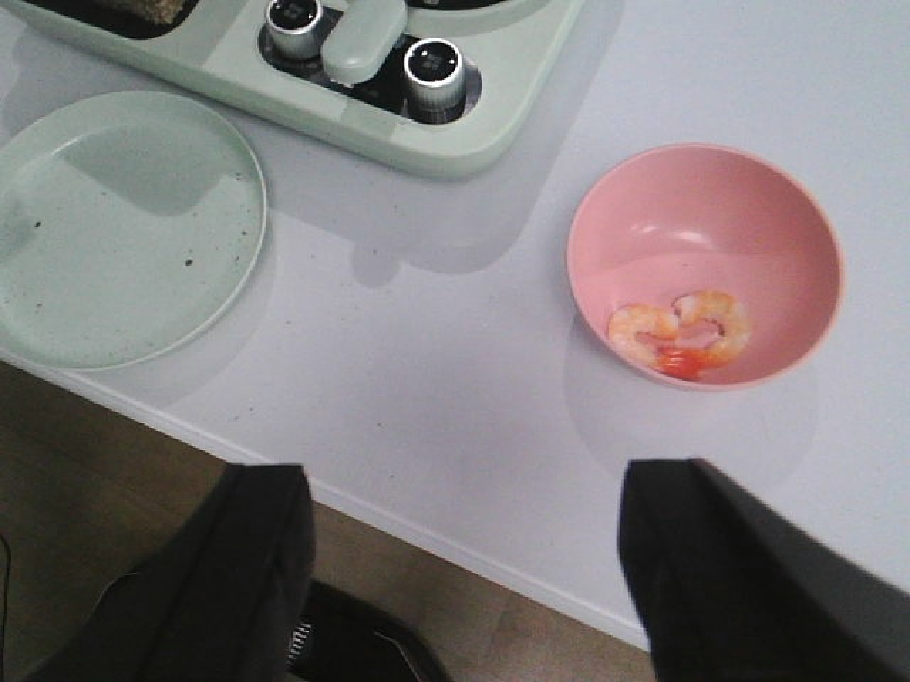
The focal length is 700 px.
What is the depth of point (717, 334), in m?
0.385
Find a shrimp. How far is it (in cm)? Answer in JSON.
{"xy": [640, 323], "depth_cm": 38.4}
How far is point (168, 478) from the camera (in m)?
1.186
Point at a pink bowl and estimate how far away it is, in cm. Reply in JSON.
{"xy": [684, 219], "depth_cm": 40.1}
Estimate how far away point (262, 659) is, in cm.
8.4
